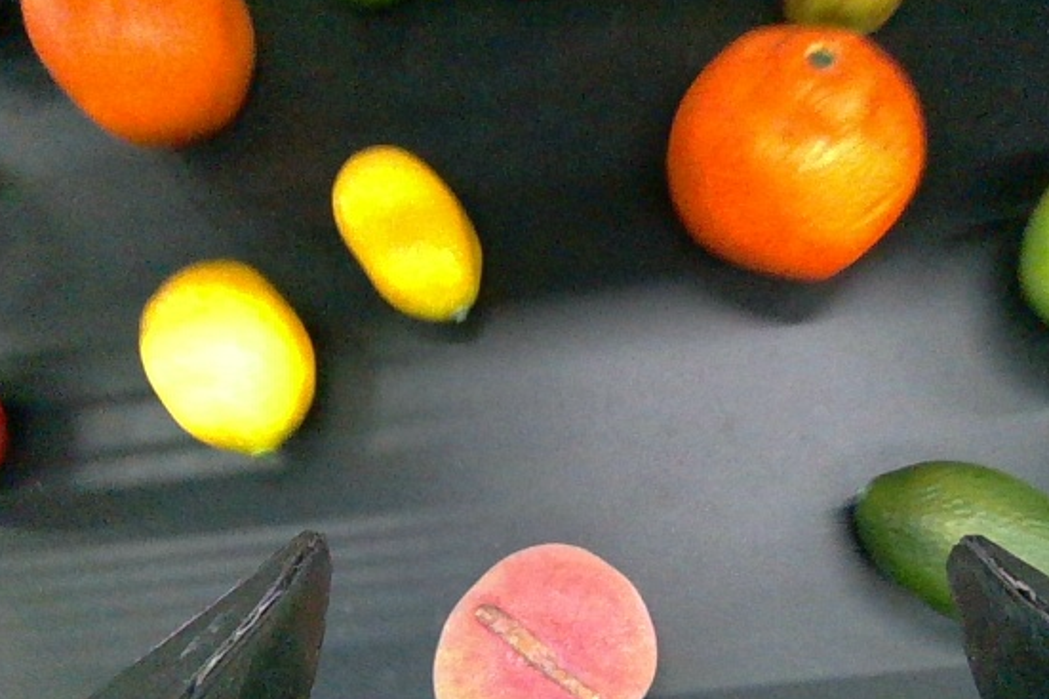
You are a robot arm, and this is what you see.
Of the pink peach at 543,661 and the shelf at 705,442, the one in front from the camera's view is the pink peach.
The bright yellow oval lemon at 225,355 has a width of 8 centimetres.
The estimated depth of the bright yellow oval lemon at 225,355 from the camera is 28 centimetres.
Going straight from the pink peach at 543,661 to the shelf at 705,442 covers 10 centimetres.
